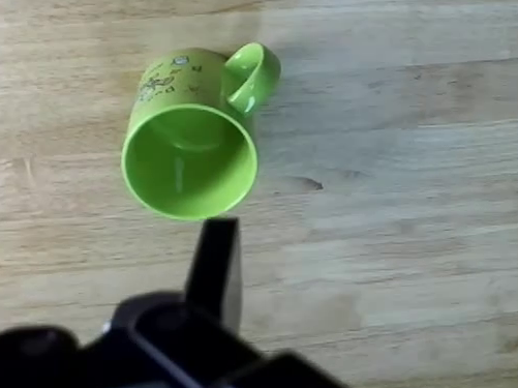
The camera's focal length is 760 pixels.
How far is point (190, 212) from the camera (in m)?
0.501
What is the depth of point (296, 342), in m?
0.693
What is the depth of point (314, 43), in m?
0.550
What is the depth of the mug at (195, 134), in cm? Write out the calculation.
Actual size: about 11.8 cm
Edge pixels: (175, 217), (215, 53)
Size in the image = sqrt((215 - 175)^2 + (217 - 53)^2) = 169 px
Depth = focal length * actual size / size in the image = 760 * 11.8 / 169 = 53.1 cm
